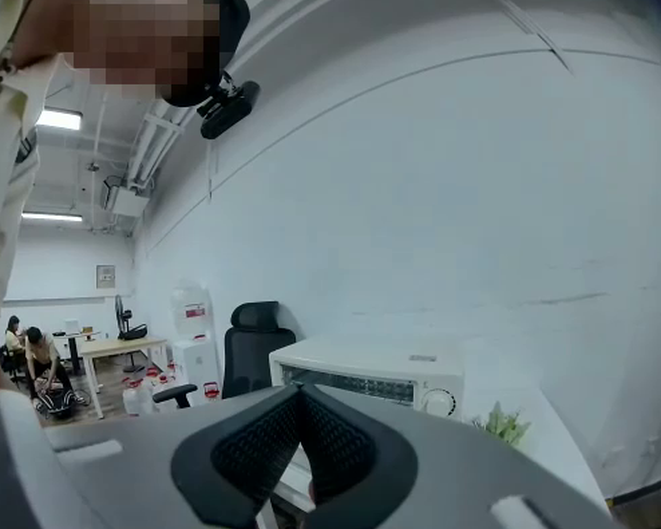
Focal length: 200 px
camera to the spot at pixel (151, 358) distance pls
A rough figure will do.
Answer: 228 cm
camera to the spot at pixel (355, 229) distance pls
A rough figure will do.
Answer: 90 cm
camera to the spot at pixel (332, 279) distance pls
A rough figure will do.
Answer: 94 cm
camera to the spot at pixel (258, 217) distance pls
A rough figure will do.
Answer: 123 cm
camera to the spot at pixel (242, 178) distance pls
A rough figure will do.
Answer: 135 cm
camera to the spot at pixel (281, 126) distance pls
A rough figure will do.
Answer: 119 cm
